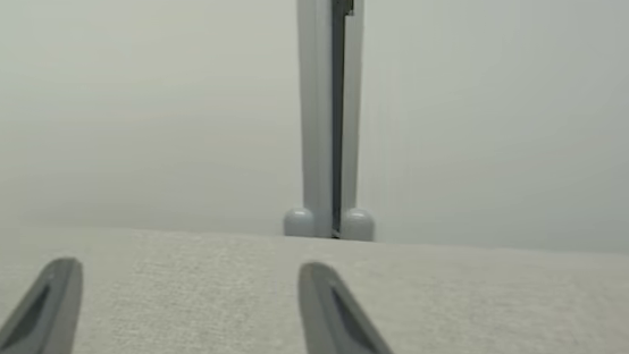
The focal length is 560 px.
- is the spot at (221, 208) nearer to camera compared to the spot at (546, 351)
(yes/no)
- No
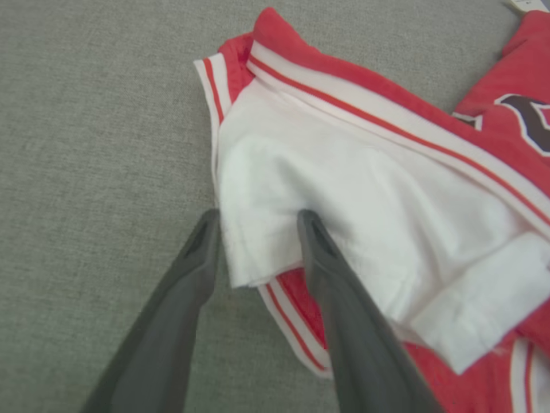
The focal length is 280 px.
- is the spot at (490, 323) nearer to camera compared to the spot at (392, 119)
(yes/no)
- Yes
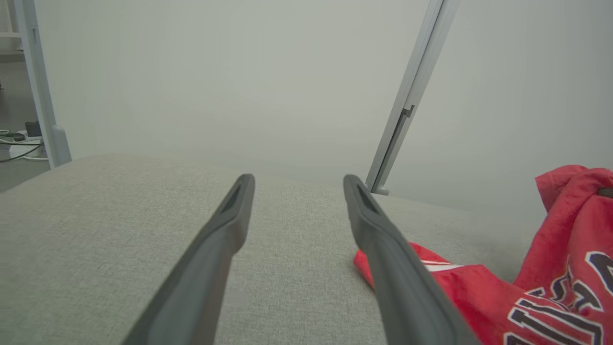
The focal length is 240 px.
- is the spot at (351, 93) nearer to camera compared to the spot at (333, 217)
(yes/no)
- No
